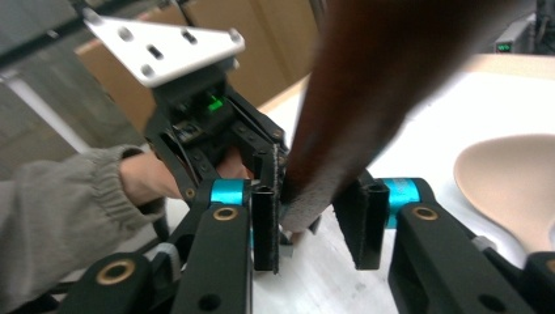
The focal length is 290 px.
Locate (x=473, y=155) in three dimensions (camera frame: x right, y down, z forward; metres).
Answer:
(0.169, -0.001, 0.245)

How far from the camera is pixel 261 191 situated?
7.8cm

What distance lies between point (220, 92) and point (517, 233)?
10.09 inches

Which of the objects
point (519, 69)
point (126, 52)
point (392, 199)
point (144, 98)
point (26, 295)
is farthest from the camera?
point (144, 98)

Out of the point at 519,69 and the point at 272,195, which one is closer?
the point at 272,195

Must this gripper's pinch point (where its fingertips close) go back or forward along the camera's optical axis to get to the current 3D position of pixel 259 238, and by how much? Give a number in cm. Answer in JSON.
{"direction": "back", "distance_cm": 3.2}

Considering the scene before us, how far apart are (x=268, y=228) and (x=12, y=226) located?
0.346m

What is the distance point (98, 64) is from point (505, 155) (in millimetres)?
1899

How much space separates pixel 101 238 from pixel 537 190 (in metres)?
0.414

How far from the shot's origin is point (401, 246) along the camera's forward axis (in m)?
0.069

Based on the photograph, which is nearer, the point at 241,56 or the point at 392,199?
the point at 392,199

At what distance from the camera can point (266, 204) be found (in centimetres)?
7.7

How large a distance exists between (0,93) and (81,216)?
2479mm

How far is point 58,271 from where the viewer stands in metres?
0.302

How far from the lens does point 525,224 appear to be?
0.230 meters

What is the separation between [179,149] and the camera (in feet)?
0.638

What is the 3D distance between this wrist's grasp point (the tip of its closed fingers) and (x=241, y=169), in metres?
0.132

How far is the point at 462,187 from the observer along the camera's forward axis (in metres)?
0.247

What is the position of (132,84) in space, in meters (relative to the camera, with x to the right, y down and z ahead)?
(-0.877, -0.436, 1.714)

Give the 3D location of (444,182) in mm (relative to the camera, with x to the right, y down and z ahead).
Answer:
(174, 27, 296)

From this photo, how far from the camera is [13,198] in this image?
293 mm

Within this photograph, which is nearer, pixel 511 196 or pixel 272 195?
pixel 272 195

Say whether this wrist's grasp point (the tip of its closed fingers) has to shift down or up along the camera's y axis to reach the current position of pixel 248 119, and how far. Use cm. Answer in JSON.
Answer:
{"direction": "up", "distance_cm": 3.3}

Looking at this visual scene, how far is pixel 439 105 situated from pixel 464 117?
1.80 inches

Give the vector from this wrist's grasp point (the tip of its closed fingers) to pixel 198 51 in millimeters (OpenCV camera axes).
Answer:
(-56, -69, 57)

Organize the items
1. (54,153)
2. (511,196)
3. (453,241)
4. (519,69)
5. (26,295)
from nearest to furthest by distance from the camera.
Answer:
(453,241), (511,196), (26,295), (519,69), (54,153)

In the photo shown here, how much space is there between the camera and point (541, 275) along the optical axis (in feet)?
0.166
